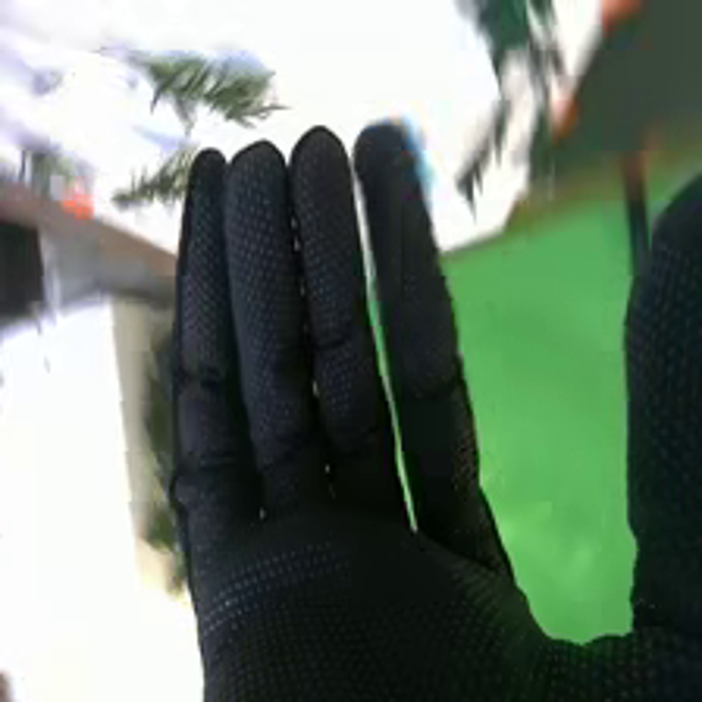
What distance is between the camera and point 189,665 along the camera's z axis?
3.048 meters

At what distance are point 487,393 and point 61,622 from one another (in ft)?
10.707

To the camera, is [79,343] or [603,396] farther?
[79,343]

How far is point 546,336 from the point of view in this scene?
1.284m

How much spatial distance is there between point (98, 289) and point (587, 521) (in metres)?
3.273

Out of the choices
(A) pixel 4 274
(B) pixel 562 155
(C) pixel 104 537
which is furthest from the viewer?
(C) pixel 104 537

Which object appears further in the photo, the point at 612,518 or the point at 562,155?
the point at 612,518

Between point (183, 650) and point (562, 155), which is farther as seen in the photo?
point (183, 650)

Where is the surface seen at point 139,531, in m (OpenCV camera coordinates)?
(-1.696, 0.809, 2.769)

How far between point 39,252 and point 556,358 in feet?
8.036

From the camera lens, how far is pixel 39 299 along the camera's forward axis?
1799 millimetres

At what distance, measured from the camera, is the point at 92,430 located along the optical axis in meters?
2.758

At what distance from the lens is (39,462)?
8.847 feet

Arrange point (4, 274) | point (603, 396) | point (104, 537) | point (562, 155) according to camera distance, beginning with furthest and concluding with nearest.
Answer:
1. point (104, 537)
2. point (4, 274)
3. point (603, 396)
4. point (562, 155)

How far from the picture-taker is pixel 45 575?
107.71 inches

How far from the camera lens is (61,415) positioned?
109.86 inches

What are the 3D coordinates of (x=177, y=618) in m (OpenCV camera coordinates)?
(-1.504, 1.287, 2.976)

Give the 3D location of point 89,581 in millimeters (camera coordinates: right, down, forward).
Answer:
(-2040, 1006, 2697)

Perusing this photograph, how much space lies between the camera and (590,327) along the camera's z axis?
123.9cm

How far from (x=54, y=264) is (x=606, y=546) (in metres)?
3.160

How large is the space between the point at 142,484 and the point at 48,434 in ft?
2.417

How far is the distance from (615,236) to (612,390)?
0.979 feet

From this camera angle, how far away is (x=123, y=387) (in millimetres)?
2797
